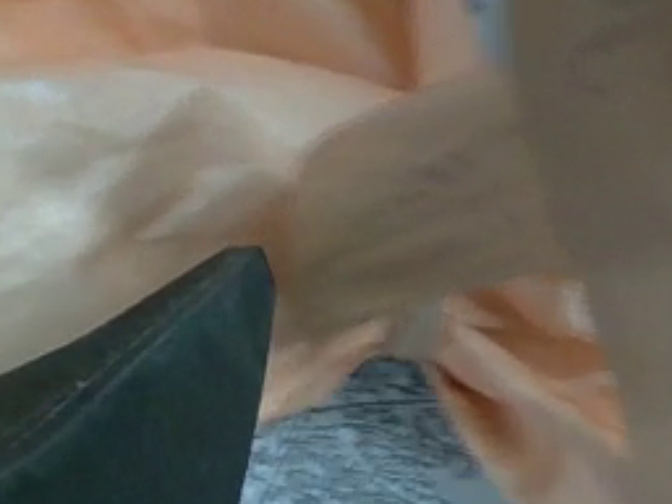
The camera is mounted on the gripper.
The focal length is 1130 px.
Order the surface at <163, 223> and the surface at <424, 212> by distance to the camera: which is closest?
The surface at <424, 212>
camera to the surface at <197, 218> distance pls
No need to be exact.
17 cm
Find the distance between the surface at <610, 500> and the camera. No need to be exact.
18 cm
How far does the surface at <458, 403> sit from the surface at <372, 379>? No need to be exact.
3 cm
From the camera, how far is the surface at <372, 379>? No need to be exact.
22 cm
